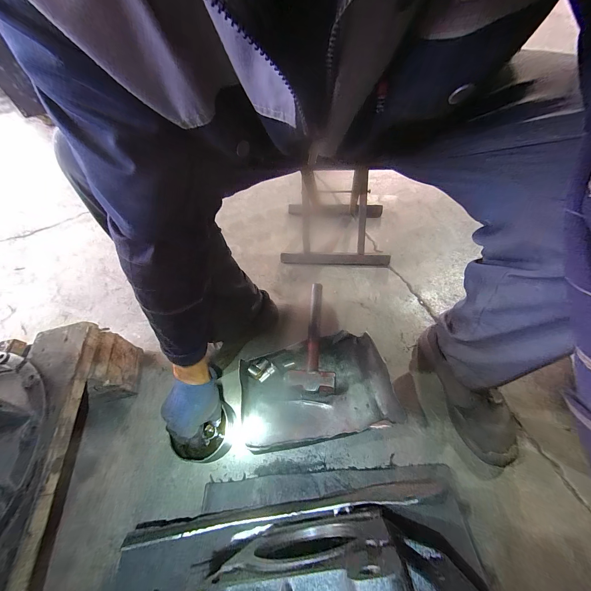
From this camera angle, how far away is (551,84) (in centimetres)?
21.5

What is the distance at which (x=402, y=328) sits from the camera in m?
0.63

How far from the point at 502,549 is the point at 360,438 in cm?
25.2

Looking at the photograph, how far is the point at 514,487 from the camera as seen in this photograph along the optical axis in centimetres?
44.2

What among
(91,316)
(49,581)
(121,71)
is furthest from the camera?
(91,316)

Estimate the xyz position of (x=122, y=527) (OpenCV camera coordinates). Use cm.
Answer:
(-31.0, 41.5, 45.0)

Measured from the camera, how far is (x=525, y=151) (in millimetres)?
215

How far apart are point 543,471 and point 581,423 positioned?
465 mm

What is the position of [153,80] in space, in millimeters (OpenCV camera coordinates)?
(-97, -146, 171)

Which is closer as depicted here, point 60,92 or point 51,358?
point 60,92

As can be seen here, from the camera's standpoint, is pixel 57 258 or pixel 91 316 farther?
pixel 57 258

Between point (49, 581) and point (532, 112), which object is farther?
point (49, 581)

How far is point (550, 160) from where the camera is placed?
0.20m

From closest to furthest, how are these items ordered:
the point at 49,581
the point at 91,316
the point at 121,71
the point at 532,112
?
the point at 121,71
the point at 532,112
the point at 49,581
the point at 91,316

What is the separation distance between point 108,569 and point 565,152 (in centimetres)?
79.7

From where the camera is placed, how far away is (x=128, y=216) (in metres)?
0.25

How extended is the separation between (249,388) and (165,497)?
0.24 meters

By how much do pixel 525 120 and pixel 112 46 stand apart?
1.049 feet

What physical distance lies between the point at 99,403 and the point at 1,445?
224 mm

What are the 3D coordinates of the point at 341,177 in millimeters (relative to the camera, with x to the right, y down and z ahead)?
(179, -455, 971)

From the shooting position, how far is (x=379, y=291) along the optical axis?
27.26 inches

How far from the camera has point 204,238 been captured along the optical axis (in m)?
0.35

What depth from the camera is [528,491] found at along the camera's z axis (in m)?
0.44
